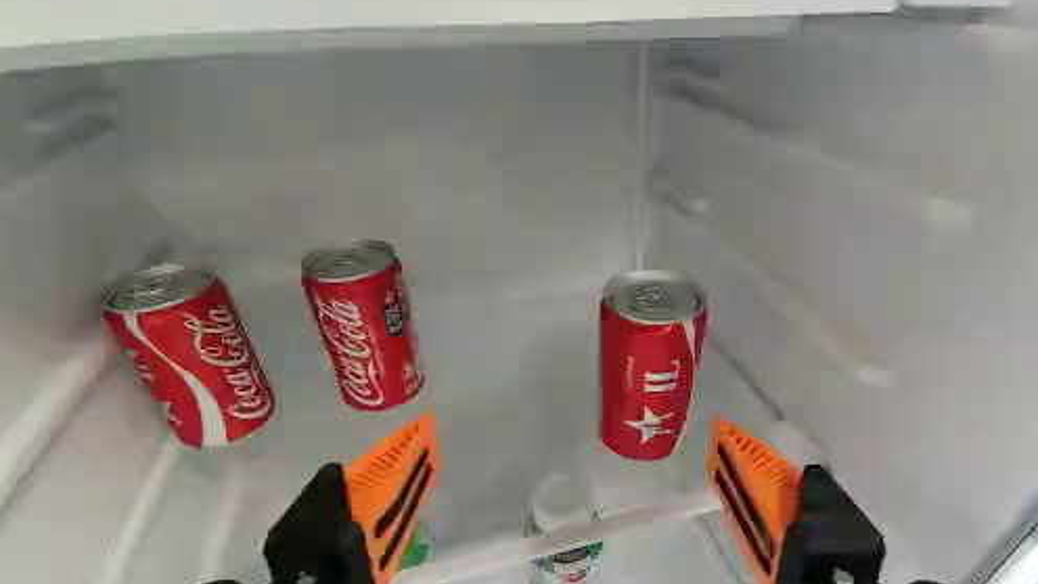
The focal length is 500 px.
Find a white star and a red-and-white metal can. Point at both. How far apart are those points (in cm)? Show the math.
White star: at (649, 423), depth ~ 28.4 cm
Red-and-white metal can: at (191, 356), depth ~ 27.5 cm
Difference in the image plane ~ 25.8 cm
Depth difference = 28.4 - 27.5 = 0.9 cm
Distance = sqrt(difference in the image plane**2 + depth difference**2) = sqrt(25.8**2 + 0.9**2) = 25.8 cm
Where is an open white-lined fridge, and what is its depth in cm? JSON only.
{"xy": [469, 132], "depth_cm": 40.1}
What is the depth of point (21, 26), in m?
0.107
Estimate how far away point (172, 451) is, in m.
0.313
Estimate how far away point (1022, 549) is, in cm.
20.4
